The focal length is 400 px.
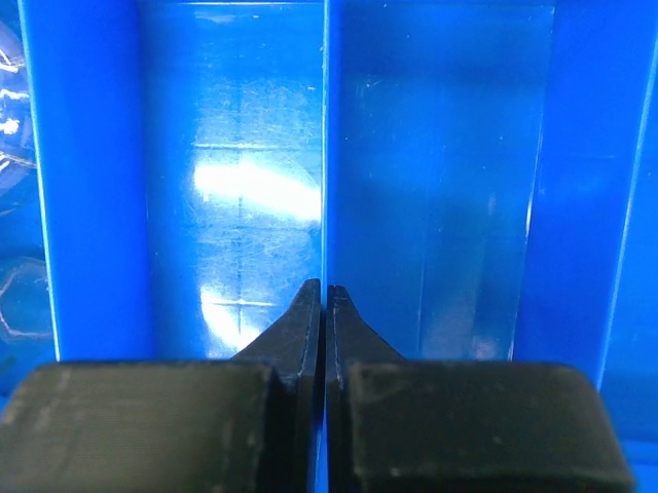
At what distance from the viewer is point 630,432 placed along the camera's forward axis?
17.8cm

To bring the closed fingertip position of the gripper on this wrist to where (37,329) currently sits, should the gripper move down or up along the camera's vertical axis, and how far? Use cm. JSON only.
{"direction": "down", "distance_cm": 2.1}

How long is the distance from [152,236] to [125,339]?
0.147 ft

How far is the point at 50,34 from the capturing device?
0.406ft

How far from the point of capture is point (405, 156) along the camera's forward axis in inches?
6.51

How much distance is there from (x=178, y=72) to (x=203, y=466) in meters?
0.171

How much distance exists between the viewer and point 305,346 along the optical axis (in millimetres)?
87

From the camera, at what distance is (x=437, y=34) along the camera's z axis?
0.510 ft

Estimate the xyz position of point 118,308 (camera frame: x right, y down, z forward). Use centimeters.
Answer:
(-8.4, 2.5, 15.9)

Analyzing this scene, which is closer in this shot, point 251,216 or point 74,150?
point 74,150

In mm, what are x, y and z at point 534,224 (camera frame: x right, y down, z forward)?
(85, -9, 167)

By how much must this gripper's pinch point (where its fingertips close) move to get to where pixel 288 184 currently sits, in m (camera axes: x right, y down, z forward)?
(-0.015, -0.044, 0.021)

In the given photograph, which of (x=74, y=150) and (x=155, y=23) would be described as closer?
(x=74, y=150)

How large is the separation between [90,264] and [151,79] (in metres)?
0.080

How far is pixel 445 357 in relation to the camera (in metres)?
0.183

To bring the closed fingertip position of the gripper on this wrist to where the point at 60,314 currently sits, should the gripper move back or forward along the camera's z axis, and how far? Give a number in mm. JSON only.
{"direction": "back", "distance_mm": 19}

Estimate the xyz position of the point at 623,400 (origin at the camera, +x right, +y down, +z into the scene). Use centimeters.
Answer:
(13.1, 6.9, 17.8)

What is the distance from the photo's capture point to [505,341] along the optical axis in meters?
0.178

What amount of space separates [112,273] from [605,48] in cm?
19.9

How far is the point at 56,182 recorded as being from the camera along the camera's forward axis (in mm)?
128

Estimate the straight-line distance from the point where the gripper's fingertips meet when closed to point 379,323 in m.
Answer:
0.041

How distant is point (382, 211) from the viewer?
6.64 inches

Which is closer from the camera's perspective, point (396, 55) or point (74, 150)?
point (74, 150)

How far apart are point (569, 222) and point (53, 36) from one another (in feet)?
0.617

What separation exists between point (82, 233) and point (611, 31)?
0.197m
